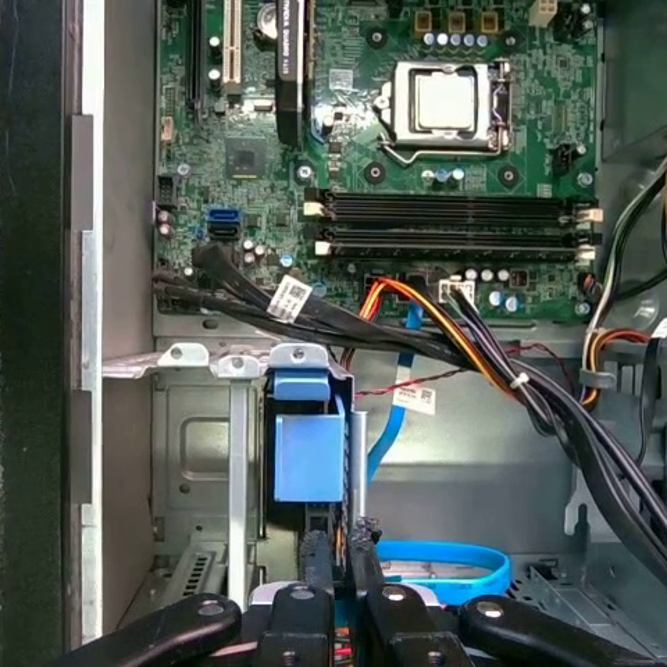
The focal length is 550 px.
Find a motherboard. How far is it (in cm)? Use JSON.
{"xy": [352, 142], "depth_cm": 30.2}
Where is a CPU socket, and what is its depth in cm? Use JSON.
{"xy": [438, 107], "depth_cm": 29.8}
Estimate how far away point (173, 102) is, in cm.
29.8
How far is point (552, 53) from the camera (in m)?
0.303
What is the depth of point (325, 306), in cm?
23.4
